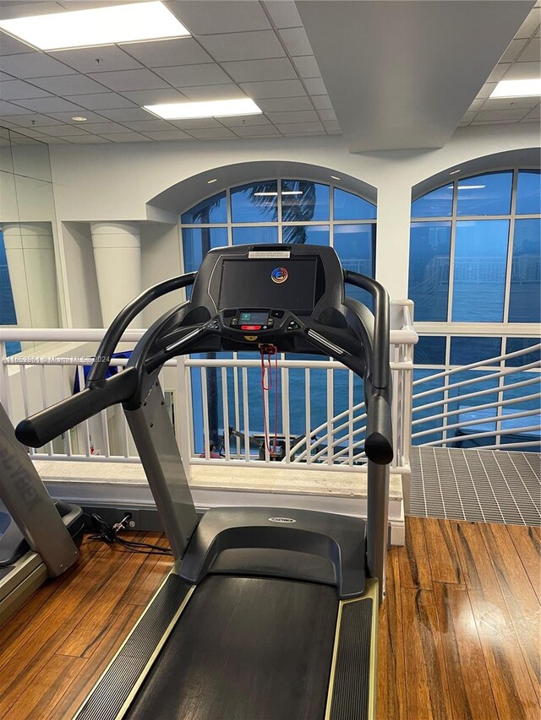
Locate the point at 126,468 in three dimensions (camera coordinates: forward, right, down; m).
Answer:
(3.24, -0.88, 0.67)

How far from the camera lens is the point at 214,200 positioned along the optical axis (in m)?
8.45

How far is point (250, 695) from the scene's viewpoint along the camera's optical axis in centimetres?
160

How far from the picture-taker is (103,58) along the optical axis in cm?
401

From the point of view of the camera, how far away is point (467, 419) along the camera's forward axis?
9.09 m

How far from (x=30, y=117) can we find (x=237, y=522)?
210 inches

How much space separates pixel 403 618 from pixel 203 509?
1226 mm

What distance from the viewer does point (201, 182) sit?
24.7 ft

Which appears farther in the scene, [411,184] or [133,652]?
[411,184]

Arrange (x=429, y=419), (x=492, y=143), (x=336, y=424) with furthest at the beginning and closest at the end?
(x=336, y=424), (x=492, y=143), (x=429, y=419)

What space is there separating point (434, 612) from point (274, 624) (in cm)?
86

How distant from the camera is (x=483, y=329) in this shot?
7.87m

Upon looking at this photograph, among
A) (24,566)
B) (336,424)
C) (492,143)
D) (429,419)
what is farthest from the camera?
(336,424)

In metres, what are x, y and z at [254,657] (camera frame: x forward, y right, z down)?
(1.74, -0.05, 0.98)

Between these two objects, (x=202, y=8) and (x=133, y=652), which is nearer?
(x=133, y=652)

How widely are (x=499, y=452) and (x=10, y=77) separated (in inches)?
198

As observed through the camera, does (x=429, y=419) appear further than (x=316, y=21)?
Yes

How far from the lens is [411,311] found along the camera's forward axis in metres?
3.69

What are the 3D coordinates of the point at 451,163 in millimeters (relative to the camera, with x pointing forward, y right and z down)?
(6453, 2208, -2399)

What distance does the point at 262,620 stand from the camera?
1.89 m

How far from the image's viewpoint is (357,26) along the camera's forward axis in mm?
2717

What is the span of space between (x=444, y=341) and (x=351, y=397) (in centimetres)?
562

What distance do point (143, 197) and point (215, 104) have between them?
2258 mm
